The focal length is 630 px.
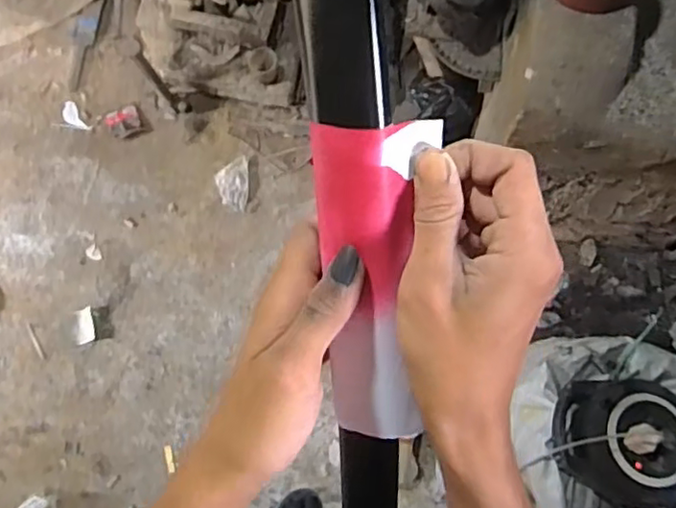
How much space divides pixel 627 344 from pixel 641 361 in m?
0.037

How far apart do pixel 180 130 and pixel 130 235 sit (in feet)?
1.075

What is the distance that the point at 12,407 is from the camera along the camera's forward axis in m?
1.561

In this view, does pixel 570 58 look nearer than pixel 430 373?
No

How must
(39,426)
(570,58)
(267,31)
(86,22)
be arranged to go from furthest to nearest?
(86,22) → (267,31) → (39,426) → (570,58)

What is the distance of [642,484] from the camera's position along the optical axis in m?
0.991

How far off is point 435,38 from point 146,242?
897mm

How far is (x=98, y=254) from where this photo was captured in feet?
5.503

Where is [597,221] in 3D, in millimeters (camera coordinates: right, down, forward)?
(635, -80, 1515)

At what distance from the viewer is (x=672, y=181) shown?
4.218ft

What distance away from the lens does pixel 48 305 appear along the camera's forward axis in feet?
5.381

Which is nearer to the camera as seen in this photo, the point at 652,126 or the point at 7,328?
the point at 652,126

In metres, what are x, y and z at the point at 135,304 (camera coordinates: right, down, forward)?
(-0.512, 0.130, 1.641)

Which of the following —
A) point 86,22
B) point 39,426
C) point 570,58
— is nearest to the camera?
point 570,58

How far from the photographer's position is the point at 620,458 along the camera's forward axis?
97.9 cm

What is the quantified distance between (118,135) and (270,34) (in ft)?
1.658

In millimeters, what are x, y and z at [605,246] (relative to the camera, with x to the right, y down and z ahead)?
(707, -20, 1637)

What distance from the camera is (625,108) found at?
3.712ft

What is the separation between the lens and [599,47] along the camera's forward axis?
42.30 inches

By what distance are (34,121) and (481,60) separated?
1233 millimetres

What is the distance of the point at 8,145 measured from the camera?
178.6 cm

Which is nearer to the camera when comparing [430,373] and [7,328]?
[430,373]

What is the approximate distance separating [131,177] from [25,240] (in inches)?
12.26
